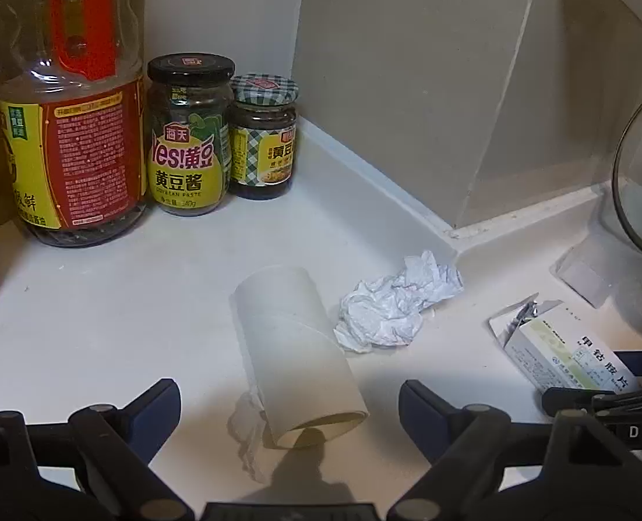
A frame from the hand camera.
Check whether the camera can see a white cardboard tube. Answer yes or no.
yes
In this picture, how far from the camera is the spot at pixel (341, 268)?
I'd estimate 32 cm.
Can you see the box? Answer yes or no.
yes
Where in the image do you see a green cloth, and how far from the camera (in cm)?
I'd need a view that shows the green cloth, and this one doesn't.
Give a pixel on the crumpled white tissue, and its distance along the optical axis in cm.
(395, 305), 26 cm
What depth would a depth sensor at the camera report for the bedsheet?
No bedsheet in view, so I can't say.
